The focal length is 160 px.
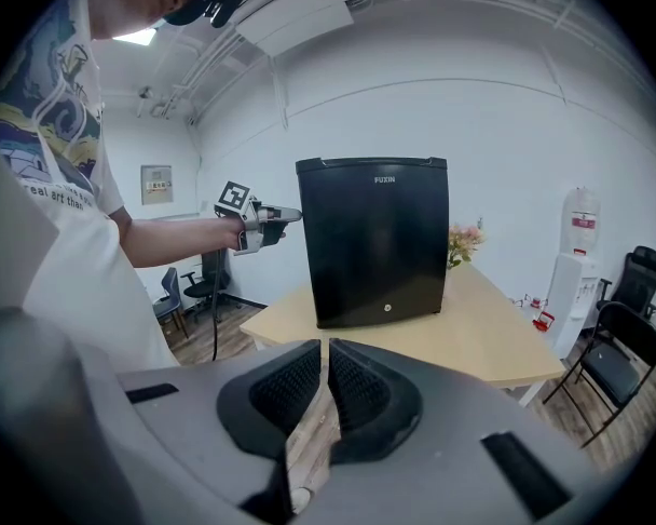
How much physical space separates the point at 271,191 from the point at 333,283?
1.423m

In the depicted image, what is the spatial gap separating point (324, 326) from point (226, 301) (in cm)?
240.1

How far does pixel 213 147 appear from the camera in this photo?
1.678 meters

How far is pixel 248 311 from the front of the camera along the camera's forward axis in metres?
2.015

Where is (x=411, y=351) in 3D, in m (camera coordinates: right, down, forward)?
(0.216, 0.231, 0.369)

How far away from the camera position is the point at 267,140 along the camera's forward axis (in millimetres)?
1376

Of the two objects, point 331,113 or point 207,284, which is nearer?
point 331,113

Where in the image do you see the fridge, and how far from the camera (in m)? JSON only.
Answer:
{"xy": [372, 241], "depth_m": 0.431}

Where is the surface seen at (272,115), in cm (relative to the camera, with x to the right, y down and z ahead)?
(-56.2, -149.8, 127.3)

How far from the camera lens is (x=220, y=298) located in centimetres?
227.8

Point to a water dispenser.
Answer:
(578,264)

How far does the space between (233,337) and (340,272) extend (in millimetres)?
1673

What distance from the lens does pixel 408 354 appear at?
362 mm

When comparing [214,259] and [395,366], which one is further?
[214,259]

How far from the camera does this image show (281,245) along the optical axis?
163.8 cm

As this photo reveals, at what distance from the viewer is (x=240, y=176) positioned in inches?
63.67

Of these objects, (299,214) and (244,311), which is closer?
(299,214)

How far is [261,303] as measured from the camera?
203.0cm

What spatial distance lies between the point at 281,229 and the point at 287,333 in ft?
1.084
